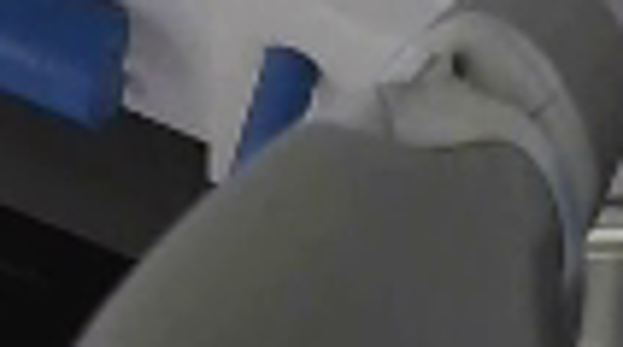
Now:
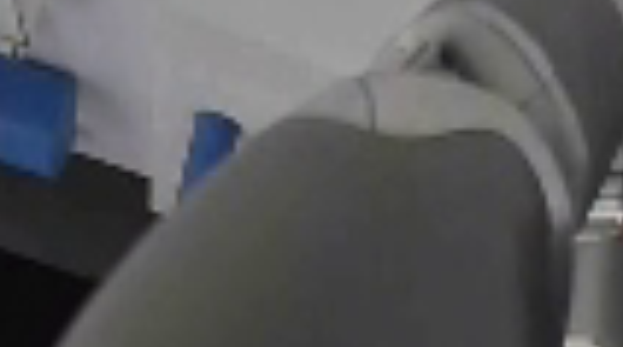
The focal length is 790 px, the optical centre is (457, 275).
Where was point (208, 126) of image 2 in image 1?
[280, 67]
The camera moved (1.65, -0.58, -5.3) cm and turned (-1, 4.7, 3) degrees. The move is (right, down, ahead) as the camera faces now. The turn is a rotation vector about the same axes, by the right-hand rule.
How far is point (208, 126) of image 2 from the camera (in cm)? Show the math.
Match in image 1: (280, 67)
Lens distortion: too large to triangulate
Estimated depth ≈ 24.6 cm
